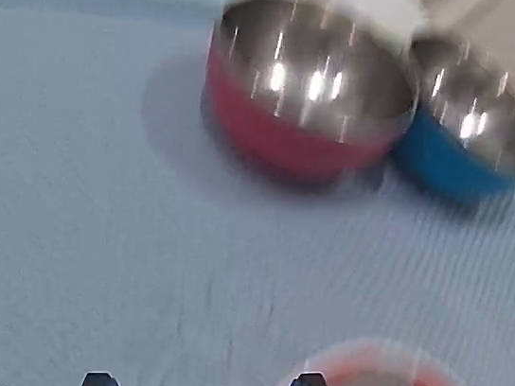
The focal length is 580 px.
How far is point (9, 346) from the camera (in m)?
0.22
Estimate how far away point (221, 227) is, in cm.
28.2
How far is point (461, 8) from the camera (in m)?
0.58
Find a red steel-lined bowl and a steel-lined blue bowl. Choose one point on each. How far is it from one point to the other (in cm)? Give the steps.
Red steel-lined bowl: pixel (308, 94), depth ~ 32.4 cm
Steel-lined blue bowl: pixel (460, 153), depth ~ 30.4 cm
Offset across the image ~ 9.3 cm
Depth offset = 32.4 - 30.4 = 2.0 cm
Total distance = sqrt(offset across the image**2 + depth offset**2) = sqrt(9.3**2 + 2.0**2) = 9.5 cm
